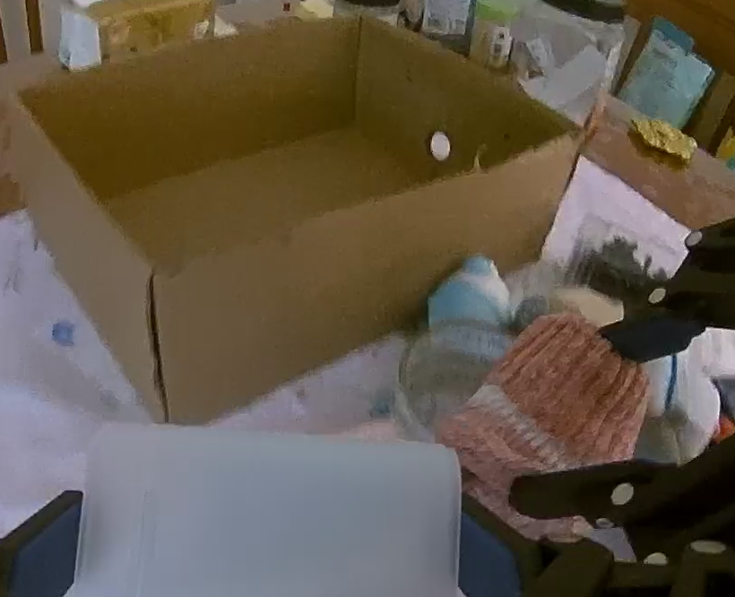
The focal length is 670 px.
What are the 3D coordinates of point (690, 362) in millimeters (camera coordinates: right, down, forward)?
(175, 31, 329)

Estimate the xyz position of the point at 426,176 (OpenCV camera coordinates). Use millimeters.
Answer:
(48, -98, 529)

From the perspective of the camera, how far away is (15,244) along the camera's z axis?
1.328 feet

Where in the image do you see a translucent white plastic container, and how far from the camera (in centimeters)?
[272, 558], 12.4 centimeters

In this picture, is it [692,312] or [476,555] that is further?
[692,312]

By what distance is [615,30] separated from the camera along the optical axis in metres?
0.57

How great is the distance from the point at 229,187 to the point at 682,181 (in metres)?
0.44

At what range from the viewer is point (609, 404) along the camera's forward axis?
0.22 meters

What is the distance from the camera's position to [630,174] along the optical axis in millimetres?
601

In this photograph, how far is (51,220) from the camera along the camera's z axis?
355mm

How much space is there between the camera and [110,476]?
4.91 inches

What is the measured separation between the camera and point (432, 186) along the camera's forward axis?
1.038 feet

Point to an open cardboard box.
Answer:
(303, 199)

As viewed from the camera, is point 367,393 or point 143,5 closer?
point 367,393

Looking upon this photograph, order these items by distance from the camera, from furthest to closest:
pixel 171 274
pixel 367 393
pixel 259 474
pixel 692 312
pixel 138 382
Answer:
pixel 367 393 → pixel 138 382 → pixel 171 274 → pixel 692 312 → pixel 259 474

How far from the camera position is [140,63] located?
0.41 metres

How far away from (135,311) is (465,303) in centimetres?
17.7

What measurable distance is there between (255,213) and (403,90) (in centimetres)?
15.8

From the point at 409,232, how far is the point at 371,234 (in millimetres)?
26
